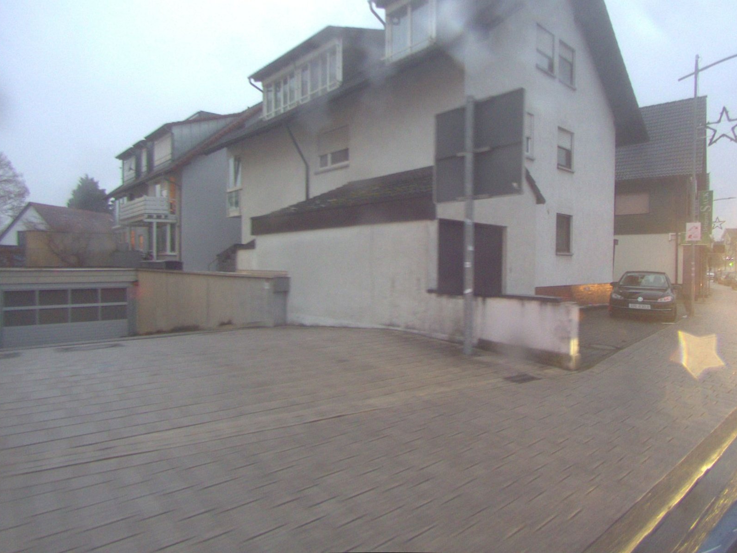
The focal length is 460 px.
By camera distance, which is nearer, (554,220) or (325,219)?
(325,219)

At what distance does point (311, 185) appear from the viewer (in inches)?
664

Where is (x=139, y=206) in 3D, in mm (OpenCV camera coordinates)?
(-12534, -3701, 25539)

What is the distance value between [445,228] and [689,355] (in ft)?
15.8

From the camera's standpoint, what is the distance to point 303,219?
11.2 metres

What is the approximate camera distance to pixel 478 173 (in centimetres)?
723

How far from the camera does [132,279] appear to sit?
20.8 metres

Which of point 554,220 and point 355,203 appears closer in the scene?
point 355,203

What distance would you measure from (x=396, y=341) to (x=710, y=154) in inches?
1212

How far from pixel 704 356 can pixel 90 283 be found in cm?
2149

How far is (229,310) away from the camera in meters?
13.6

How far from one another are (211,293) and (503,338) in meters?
10.2

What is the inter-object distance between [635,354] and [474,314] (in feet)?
9.23

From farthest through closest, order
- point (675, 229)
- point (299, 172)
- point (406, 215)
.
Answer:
1. point (675, 229)
2. point (299, 172)
3. point (406, 215)

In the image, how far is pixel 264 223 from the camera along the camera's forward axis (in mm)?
12564

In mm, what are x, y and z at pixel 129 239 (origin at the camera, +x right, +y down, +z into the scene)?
(-14959, -2222, 29235)

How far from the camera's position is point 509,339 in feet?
23.8

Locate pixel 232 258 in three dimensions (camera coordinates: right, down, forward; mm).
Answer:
(-4131, -540, 14079)

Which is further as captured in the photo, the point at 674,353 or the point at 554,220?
the point at 554,220

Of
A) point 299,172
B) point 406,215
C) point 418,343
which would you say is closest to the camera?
point 418,343

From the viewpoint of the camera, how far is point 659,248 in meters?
24.0

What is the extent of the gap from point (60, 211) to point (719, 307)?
72143 millimetres

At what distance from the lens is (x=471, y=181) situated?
23.3 feet
